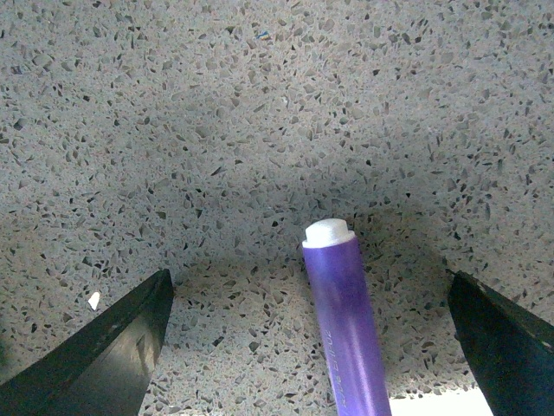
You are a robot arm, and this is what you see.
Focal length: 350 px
Estimate the distance between the fingertips and the purple pen at pixel (331,249).
Answer:
about 1.7 centimeters
